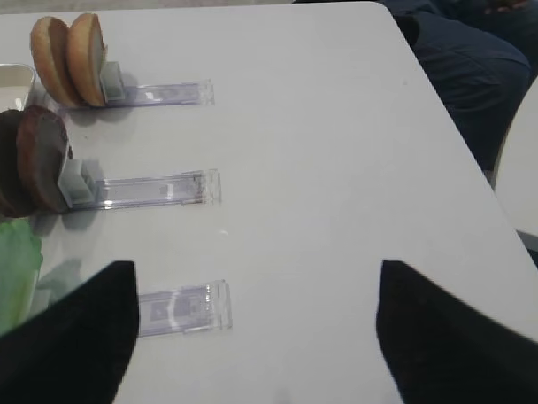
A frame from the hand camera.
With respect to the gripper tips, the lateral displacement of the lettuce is 15.8 centimetres left.
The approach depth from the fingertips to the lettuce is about 13.9 centimetres.
